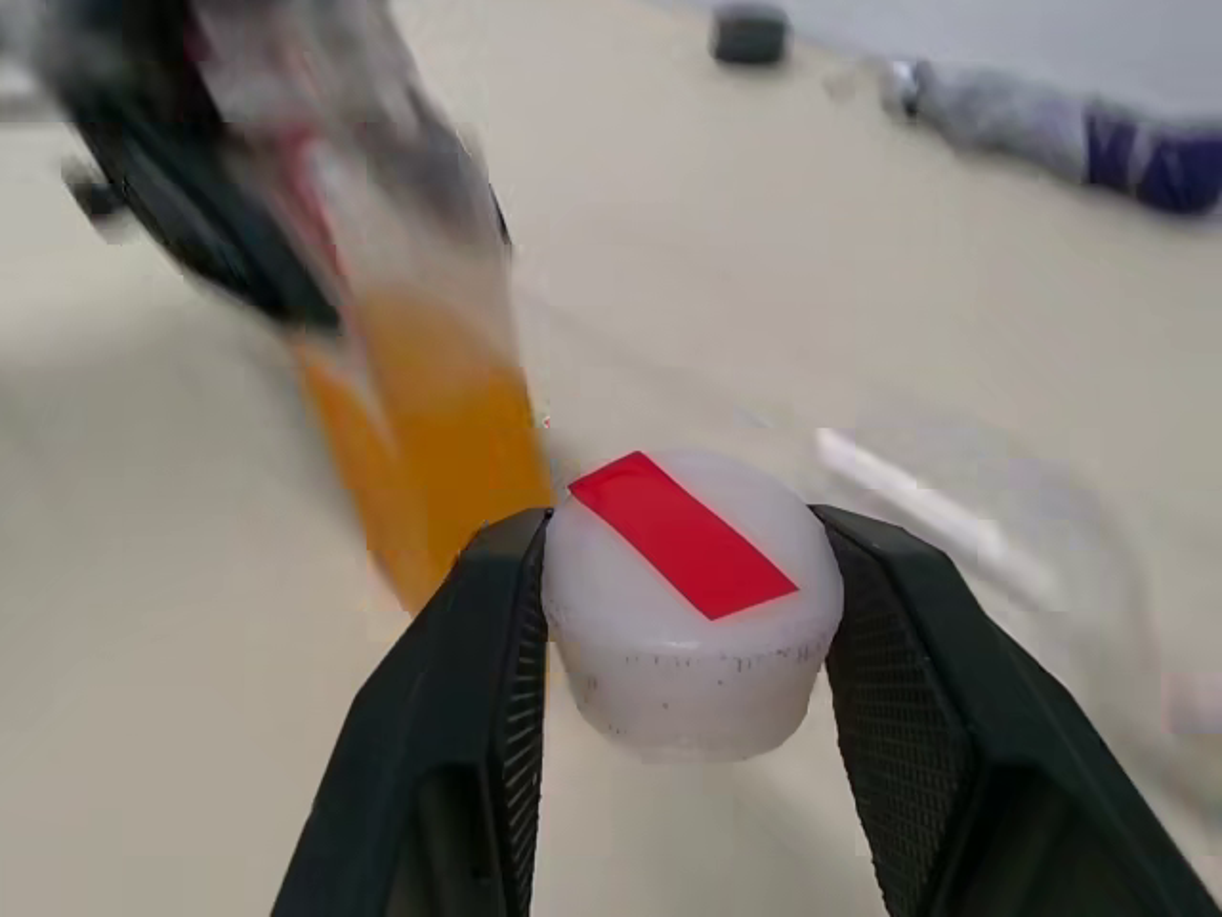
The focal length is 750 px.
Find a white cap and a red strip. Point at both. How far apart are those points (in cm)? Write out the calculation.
White cap: at (692, 595), depth ≈ 8.0 cm
Red strip: at (678, 535), depth ≈ 8.7 cm
Gap across the image ≈ 0.6 cm
Depth gap = 8.7 - 8.0 = 0.7 cm
Straight-line distance = sqrt(gap across the image^2 + depth gap^2) = sqrt(0.6^2 + 0.7^2) = 0.9 cm
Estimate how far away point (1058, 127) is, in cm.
48.1
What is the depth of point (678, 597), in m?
0.080
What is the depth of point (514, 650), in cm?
6.8
